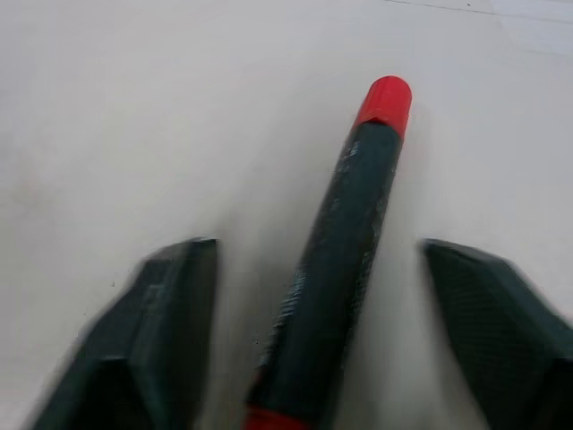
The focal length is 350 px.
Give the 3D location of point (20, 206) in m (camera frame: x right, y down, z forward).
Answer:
(-0.079, -0.002, 0.107)

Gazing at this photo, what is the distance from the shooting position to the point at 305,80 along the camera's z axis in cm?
14.6

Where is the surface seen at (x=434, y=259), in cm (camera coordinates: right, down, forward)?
(4.0, 1.2, 9.3)

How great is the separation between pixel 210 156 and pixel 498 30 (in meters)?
0.169

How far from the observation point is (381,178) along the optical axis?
3.79 inches

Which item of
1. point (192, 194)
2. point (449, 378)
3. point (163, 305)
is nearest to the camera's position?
point (163, 305)

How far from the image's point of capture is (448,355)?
0.282 feet

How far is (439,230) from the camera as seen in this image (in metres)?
0.107

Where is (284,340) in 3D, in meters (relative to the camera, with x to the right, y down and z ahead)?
(0.001, 0.026, 0.071)

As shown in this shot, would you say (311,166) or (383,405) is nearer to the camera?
(383,405)

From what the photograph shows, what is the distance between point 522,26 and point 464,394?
0.647ft

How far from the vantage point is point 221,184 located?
114mm

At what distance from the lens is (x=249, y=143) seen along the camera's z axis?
4.93 inches

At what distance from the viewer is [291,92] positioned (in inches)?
5.57

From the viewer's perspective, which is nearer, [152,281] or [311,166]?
[152,281]

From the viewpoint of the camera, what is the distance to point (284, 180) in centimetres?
11.7

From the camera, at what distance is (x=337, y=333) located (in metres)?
0.073

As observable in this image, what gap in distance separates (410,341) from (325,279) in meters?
0.030

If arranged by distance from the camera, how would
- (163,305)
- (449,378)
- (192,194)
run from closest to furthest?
(163,305), (449,378), (192,194)

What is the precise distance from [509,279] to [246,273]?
0.201 feet

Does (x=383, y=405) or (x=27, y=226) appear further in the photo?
(x=27, y=226)

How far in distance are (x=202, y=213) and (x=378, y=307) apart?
2.25 inches

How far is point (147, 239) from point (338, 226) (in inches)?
2.16
